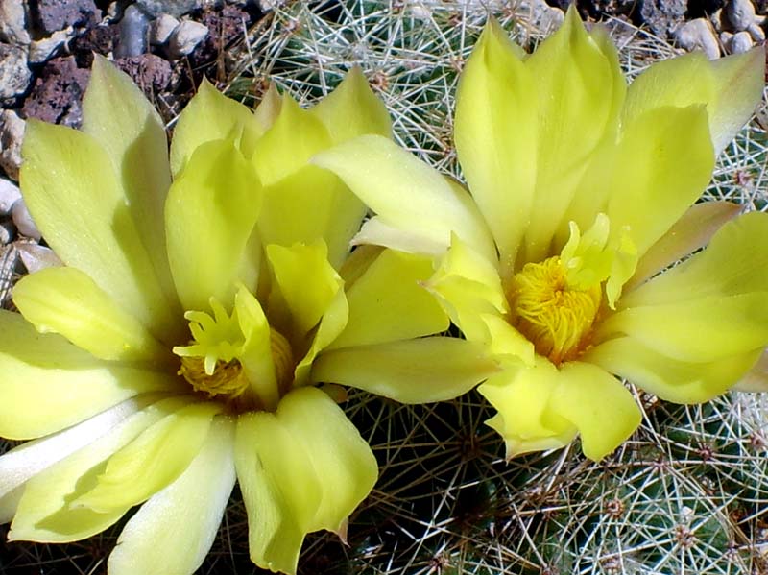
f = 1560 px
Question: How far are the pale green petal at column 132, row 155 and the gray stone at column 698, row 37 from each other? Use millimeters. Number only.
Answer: 74

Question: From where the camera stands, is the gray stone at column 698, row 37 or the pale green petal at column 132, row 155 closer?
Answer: pale green petal

